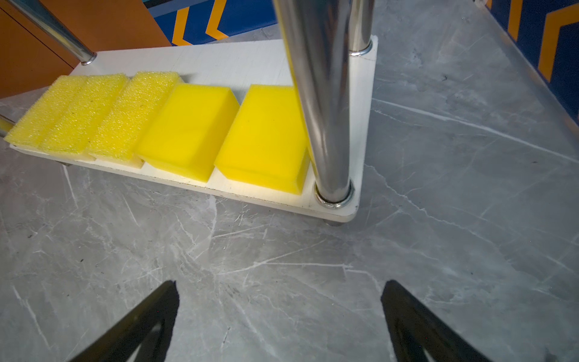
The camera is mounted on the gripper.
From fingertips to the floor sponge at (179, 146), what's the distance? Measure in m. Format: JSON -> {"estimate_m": 0.142}
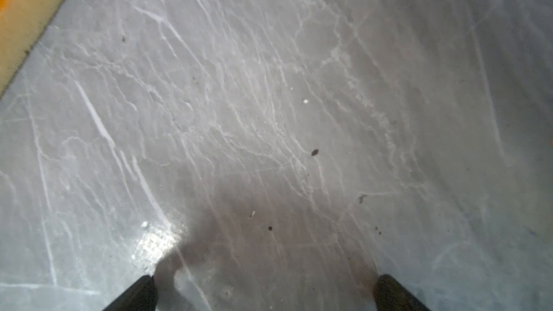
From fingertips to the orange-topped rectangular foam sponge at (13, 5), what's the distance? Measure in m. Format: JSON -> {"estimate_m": 0.144}
